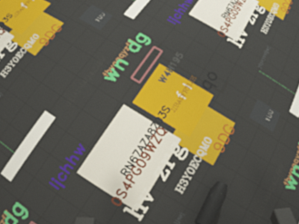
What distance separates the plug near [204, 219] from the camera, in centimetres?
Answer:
17.5 centimetres
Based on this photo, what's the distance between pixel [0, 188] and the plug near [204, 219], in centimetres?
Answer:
13.8 centimetres
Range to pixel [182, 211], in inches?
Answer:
7.3 inches
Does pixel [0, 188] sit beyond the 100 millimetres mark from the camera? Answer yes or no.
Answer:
yes
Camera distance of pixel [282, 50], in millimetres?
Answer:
237 millimetres
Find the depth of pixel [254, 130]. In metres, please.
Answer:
0.210 metres
